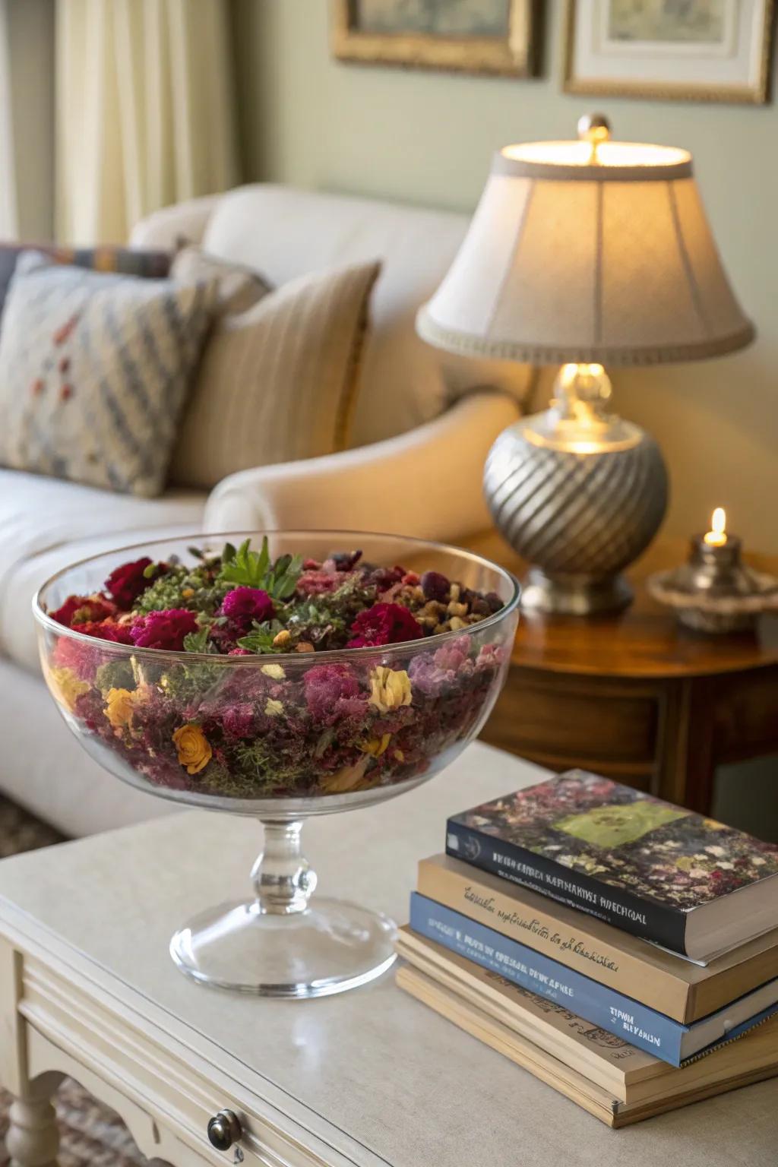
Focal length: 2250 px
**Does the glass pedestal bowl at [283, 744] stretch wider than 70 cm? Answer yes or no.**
No.

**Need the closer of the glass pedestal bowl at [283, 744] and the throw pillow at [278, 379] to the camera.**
The glass pedestal bowl.

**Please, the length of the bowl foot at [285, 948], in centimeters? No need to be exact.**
Approximately 15 cm.

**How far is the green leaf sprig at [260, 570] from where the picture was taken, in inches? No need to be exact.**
Approximately 60 in.

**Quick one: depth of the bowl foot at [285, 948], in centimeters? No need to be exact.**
Approximately 154 cm.

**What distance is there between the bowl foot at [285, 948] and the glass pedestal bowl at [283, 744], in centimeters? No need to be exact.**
Approximately 20 cm.

